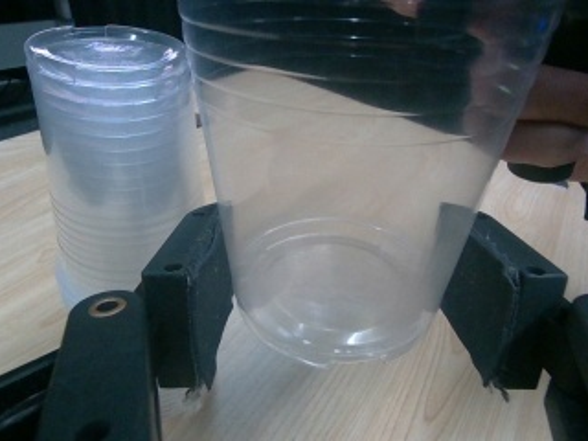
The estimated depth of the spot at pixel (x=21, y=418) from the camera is 2.3 in.
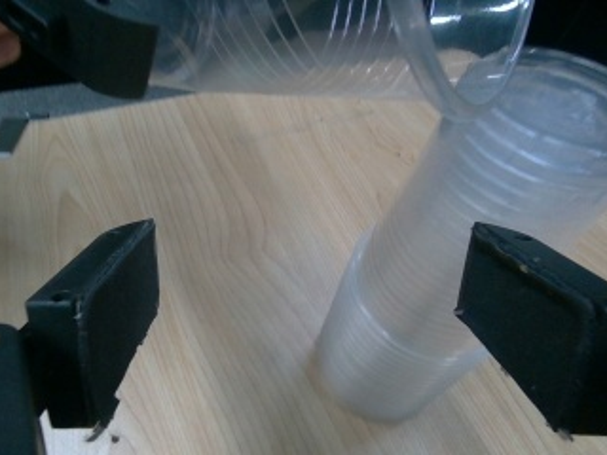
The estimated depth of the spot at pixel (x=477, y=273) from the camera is 3.7 in.
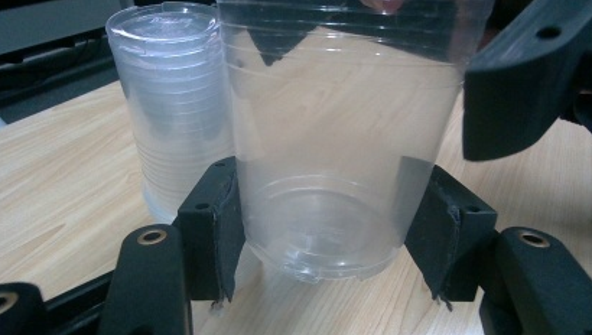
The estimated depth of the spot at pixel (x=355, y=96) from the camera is 2.5 in.
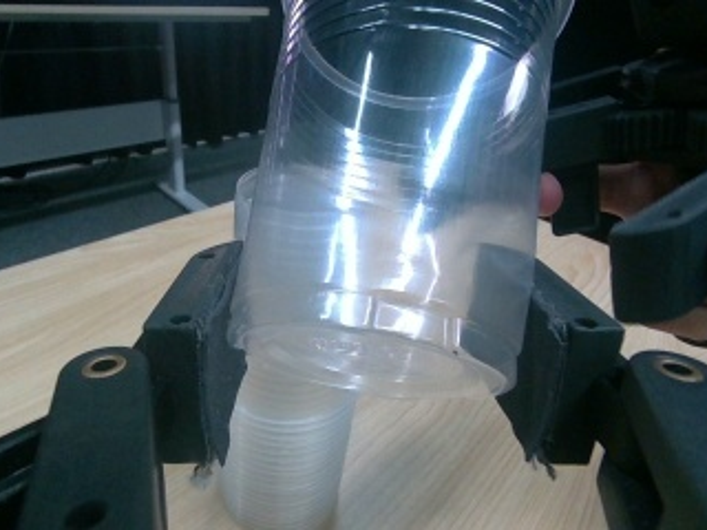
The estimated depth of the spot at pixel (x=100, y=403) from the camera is 2.3 in.
